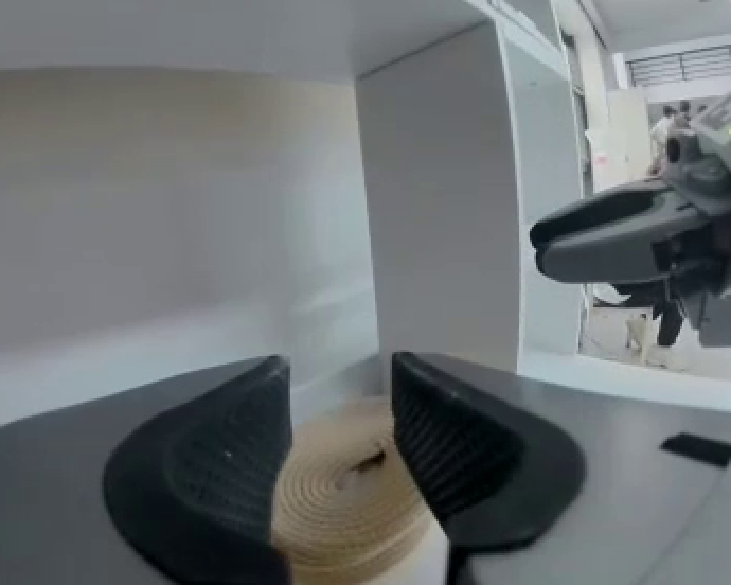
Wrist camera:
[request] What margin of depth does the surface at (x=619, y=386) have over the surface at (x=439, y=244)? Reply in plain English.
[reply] The surface at (x=619, y=386) is more remote from the camera than the surface at (x=439, y=244) by 62 millimetres.
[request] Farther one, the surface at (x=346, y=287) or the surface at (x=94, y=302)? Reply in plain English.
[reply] Comparing the surface at (x=346, y=287) with the surface at (x=94, y=302), the object at greater depth is the surface at (x=346, y=287).
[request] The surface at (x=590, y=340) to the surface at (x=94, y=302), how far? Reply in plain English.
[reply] From the surface at (x=590, y=340) to the surface at (x=94, y=302) it is 2256 millimetres.
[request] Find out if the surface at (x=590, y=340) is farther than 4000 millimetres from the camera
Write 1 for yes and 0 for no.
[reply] 0
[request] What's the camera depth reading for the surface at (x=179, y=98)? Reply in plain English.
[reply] The surface at (x=179, y=98) has a depth from the camera of 324 millimetres.
